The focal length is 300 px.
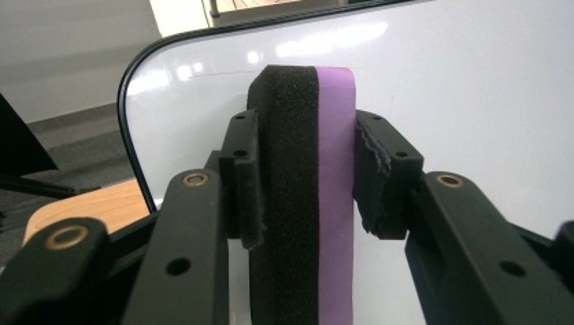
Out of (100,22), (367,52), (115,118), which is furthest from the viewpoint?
(115,118)

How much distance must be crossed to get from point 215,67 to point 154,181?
55 millimetres

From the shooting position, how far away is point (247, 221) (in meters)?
0.08

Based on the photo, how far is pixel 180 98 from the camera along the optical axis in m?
0.12

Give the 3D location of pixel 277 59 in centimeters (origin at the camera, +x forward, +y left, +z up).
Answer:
(13.4, 0.4, 4.6)

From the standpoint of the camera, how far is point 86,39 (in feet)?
4.28

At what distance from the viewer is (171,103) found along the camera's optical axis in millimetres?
123

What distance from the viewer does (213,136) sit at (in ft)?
0.42

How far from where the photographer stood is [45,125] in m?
1.48

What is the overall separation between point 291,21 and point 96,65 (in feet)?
5.21

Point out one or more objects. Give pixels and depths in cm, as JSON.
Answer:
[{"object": "eraser", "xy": [304, 198], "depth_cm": 10.3}]

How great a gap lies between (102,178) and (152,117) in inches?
55.09

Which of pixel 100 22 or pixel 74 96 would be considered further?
pixel 74 96

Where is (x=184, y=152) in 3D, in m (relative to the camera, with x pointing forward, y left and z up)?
(0.126, 0.044, 0.004)

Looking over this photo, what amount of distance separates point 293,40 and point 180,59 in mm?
51

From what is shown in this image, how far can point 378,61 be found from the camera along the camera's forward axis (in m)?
0.15

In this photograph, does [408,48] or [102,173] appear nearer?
[408,48]

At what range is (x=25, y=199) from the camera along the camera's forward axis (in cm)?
120.3
